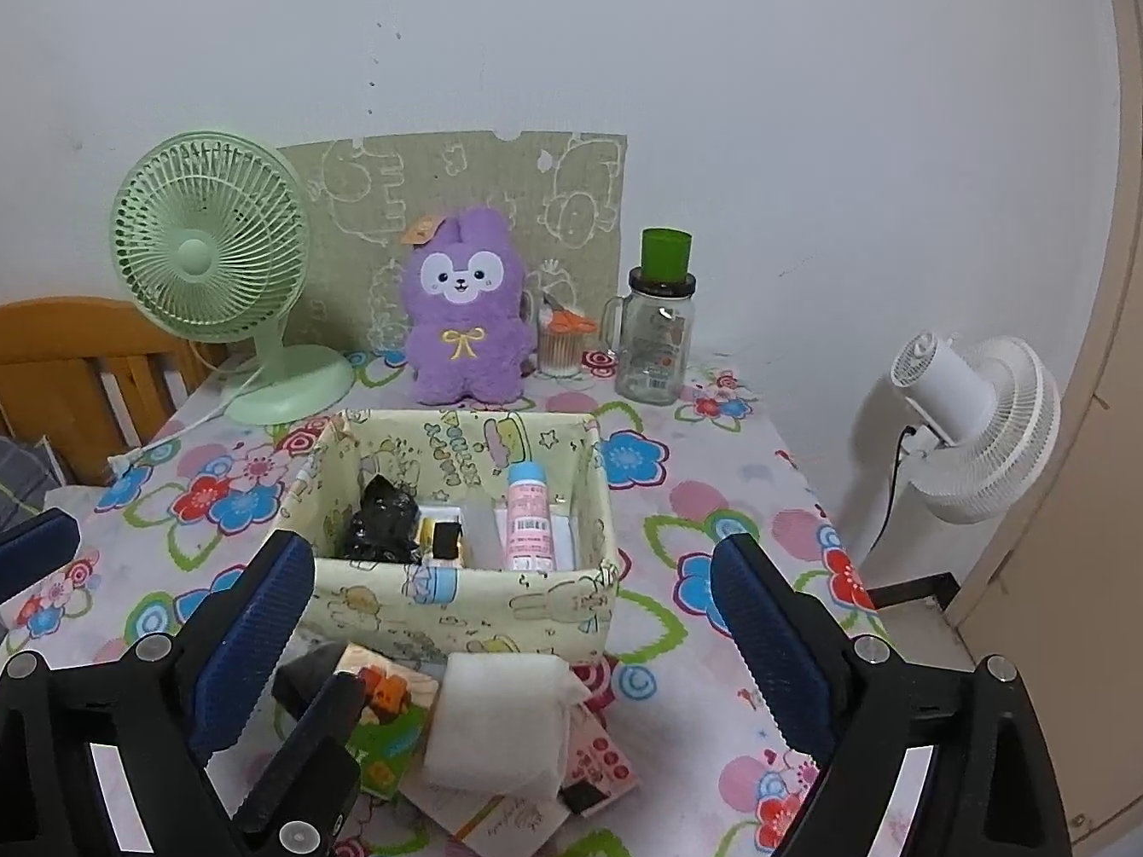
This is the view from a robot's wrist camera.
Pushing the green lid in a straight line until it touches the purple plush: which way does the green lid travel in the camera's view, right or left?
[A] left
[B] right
[A] left
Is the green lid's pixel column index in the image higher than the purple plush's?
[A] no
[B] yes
[B] yes
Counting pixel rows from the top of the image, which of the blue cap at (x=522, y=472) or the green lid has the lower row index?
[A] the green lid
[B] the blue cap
[A] the green lid
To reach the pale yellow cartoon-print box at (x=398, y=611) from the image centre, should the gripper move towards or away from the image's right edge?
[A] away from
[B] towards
[A] away from
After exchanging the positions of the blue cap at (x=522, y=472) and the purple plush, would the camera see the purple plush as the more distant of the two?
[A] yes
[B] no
[B] no
